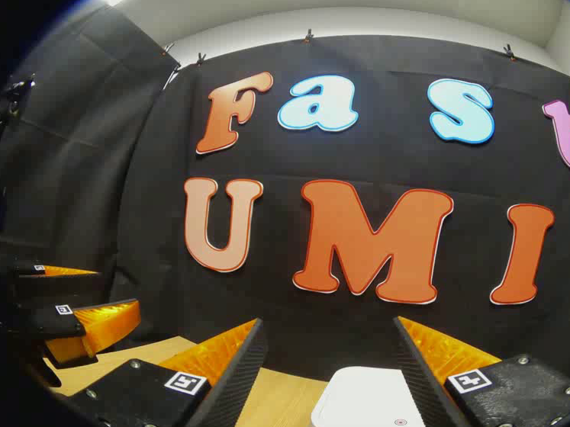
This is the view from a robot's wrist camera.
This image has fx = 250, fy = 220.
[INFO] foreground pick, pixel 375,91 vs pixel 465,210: Pixel 465,210.
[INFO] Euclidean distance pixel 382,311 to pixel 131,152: 92.5 cm.
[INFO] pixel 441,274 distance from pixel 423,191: 21.3 cm.
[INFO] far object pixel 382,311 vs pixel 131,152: Pixel 131,152.
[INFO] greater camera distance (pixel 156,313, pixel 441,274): Pixel 156,313.
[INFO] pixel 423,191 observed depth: 45.1 cm.
